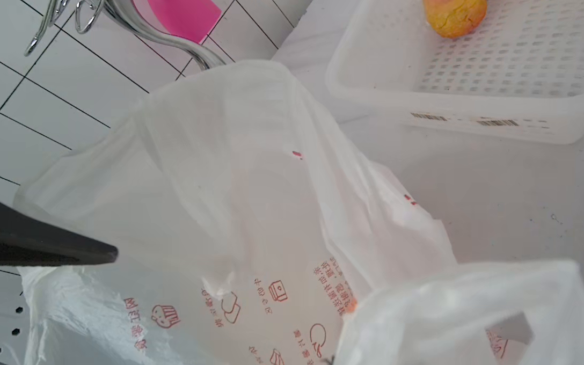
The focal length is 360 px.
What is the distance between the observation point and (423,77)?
1.436ft

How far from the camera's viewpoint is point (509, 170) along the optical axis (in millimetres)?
323

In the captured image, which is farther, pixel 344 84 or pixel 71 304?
pixel 344 84

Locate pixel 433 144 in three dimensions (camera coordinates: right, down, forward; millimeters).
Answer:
(162, -40, 390)

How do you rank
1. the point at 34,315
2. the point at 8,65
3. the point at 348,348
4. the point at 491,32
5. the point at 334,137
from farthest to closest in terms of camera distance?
the point at 8,65 → the point at 491,32 → the point at 34,315 → the point at 334,137 → the point at 348,348

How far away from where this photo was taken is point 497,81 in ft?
1.209

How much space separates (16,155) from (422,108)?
2.074ft

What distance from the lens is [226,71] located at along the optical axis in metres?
0.176

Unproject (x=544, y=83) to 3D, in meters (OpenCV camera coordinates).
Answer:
(0.258, -0.094, 0.334)

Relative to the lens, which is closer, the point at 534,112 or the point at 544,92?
the point at 534,112

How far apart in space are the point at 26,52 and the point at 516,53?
2.166 ft

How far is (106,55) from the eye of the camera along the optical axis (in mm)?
635

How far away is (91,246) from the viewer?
0.539 feet

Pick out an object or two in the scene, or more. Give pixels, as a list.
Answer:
- bag (477, 322)

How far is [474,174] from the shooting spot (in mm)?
344

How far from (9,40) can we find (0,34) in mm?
11

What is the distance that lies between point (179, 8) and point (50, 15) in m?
0.175

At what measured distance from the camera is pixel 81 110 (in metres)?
0.648
